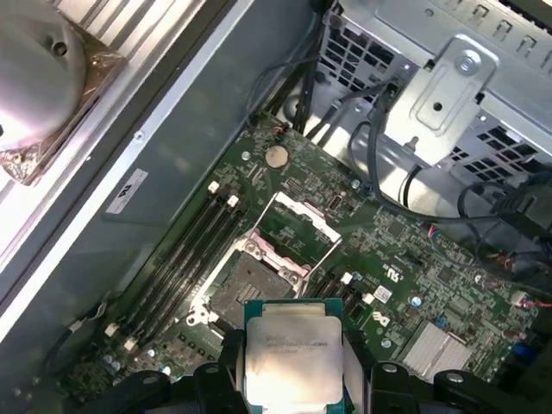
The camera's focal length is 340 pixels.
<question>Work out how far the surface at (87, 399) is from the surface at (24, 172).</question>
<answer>21.7 cm</answer>
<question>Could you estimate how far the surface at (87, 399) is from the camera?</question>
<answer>Approximately 29.1 cm.</answer>
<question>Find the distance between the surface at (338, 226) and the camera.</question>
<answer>Maybe 30.2 cm.</answer>
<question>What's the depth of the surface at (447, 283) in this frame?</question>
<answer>Somewhere near 29.7 cm.</answer>
